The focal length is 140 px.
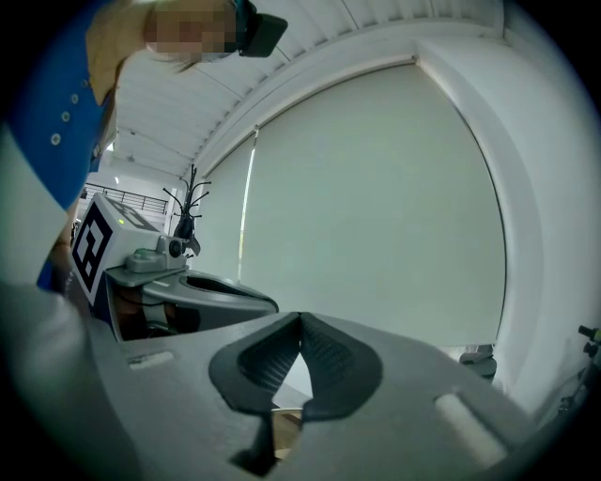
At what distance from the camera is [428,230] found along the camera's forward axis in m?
0.545

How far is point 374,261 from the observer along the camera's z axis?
680mm

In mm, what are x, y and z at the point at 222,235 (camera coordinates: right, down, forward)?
(-1017, -39, 1678)

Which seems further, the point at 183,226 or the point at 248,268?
the point at 248,268

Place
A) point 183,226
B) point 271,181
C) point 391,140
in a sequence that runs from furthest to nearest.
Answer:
1. point 271,181
2. point 183,226
3. point 391,140

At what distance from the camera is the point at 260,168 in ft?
4.533

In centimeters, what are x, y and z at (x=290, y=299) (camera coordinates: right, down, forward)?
(-7.5, 42.4, 94.1)

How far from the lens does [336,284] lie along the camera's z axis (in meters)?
0.776

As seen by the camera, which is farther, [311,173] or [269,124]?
[269,124]

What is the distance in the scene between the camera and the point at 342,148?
0.861m

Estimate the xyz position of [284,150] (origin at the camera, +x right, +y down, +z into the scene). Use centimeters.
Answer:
(-16.3, -82.4, 120.5)

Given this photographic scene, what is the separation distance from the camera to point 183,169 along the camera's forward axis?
9.391 ft

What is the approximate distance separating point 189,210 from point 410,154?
166.9 cm

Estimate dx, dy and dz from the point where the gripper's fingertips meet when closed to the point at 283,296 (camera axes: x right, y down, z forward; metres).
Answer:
(-0.126, 0.369, 0.876)

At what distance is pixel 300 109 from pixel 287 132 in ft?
1.064

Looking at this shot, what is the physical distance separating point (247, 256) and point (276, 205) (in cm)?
55.8

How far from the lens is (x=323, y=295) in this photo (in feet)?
2.656

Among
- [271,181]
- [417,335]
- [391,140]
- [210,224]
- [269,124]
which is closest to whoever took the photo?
[417,335]

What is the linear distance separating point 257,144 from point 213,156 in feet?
4.318

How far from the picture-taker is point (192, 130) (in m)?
1.789

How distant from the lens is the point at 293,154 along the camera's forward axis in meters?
1.125

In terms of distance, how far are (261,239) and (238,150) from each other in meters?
1.605

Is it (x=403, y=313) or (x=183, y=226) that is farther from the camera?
(x=183, y=226)

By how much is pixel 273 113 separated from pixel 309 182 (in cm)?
125.2

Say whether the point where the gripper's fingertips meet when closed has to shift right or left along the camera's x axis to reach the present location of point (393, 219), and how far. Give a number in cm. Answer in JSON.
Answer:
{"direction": "right", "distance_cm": 48.0}

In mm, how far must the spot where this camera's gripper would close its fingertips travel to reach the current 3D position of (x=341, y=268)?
716

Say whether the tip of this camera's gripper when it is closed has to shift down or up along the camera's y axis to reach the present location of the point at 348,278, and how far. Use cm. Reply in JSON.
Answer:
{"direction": "down", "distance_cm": 16.8}
